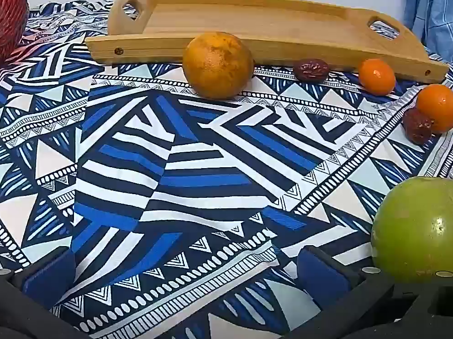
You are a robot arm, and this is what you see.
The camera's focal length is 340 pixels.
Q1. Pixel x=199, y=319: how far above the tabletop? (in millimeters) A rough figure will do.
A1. 0

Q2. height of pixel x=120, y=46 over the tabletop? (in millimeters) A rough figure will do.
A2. 21

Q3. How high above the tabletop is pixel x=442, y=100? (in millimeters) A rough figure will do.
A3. 30

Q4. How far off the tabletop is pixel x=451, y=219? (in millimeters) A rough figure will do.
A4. 44

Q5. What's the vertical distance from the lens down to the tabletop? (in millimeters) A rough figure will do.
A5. 133

